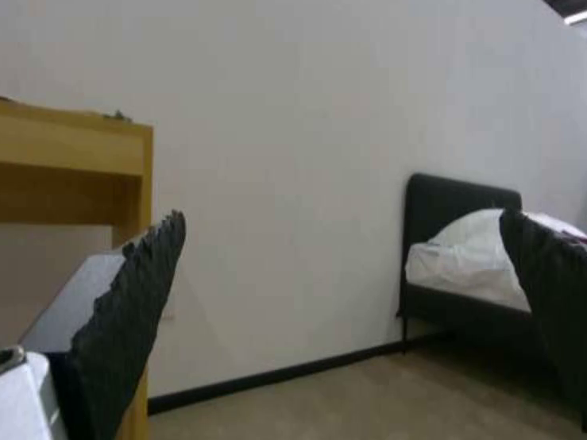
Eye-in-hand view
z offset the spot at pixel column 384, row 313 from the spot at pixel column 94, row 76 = 0.85m
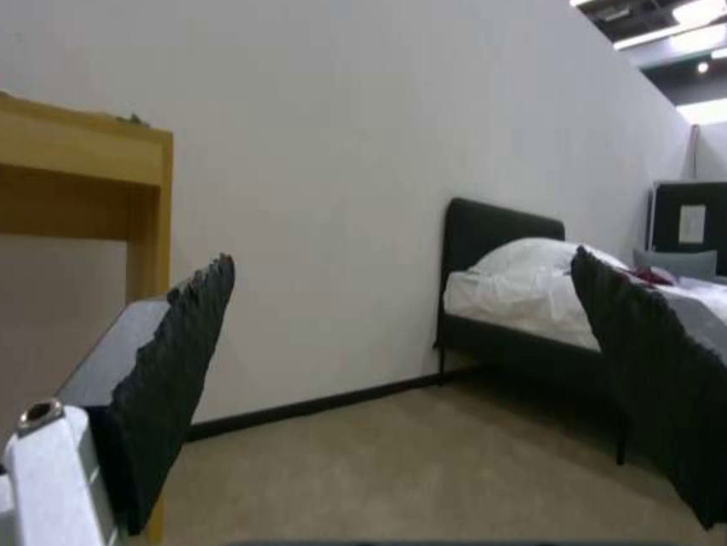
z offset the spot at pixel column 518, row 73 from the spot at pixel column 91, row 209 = 1.52m
